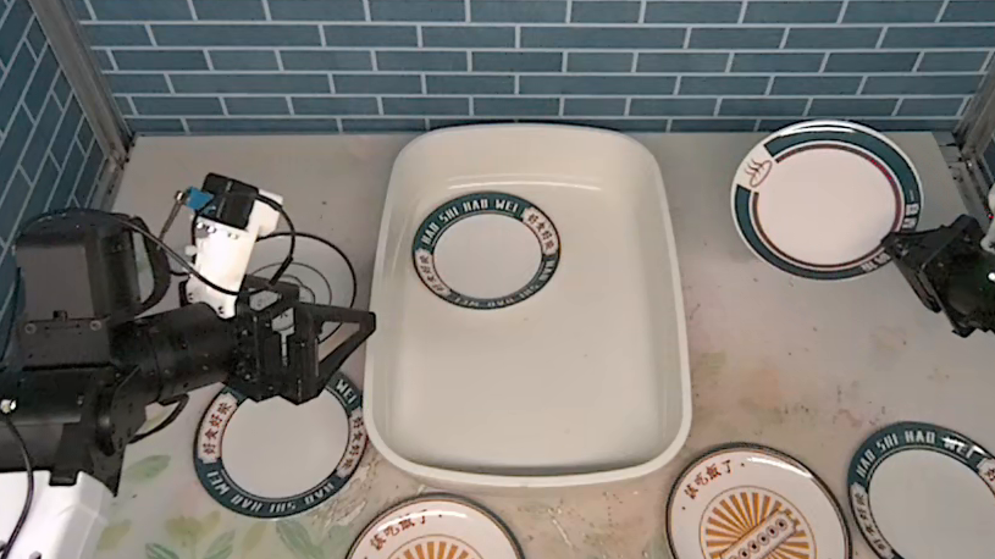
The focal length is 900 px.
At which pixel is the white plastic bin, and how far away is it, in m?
(585, 383), 0.994 m
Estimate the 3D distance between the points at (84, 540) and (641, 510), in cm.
57.5
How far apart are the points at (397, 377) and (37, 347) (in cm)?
49.7
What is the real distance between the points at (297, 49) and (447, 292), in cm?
37.9
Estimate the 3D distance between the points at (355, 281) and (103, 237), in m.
0.536
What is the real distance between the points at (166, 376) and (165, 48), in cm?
69.6
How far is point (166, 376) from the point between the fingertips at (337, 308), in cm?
15.2
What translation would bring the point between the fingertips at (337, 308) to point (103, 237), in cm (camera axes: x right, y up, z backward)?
-10.8, 5.8, 16.2
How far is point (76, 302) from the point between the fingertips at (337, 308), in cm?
21.3
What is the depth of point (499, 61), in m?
1.178
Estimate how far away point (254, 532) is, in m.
0.891
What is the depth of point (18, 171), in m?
1.036
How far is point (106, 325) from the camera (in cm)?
52.4
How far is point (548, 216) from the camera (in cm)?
112.4
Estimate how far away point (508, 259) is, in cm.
110.4
